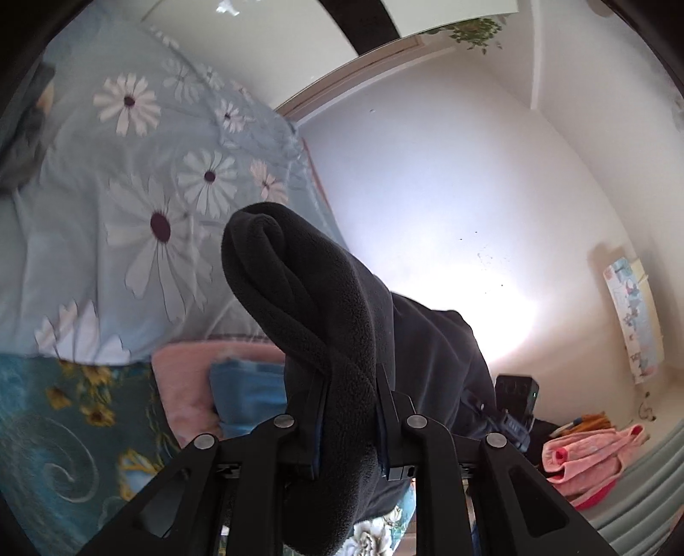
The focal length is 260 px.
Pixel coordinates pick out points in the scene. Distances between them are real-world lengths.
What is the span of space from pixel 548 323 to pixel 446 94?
6.772 ft

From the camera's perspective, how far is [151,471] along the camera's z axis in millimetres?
190

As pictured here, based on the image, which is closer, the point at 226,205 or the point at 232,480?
the point at 232,480

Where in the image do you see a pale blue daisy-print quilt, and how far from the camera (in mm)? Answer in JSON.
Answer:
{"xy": [141, 223], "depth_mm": 260}

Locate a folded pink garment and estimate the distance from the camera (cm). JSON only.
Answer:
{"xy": [184, 385], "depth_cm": 24.3}

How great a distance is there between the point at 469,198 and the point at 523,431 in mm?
1886

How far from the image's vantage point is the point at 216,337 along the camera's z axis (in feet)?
1.070

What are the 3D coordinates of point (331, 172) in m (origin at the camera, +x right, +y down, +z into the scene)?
(-0.126, -1.119, 2.153)

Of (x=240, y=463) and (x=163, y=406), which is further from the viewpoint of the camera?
(x=163, y=406)

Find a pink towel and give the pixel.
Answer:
(590, 458)

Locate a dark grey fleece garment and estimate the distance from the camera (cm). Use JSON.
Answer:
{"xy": [325, 308], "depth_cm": 11.1}

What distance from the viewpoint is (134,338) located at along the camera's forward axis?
0.226 meters

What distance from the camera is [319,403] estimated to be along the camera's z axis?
8.8 centimetres

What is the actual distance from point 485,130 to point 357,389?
2336 mm

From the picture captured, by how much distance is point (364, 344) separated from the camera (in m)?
0.102

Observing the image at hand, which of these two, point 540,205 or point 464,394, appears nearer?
point 464,394

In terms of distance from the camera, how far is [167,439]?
0.760 ft

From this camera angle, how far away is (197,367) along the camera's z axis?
0.864 feet

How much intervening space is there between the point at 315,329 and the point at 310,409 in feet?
0.119

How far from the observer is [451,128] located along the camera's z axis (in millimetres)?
1702

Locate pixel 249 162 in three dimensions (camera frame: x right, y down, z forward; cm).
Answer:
(-26.5, -37.0, 61.7)
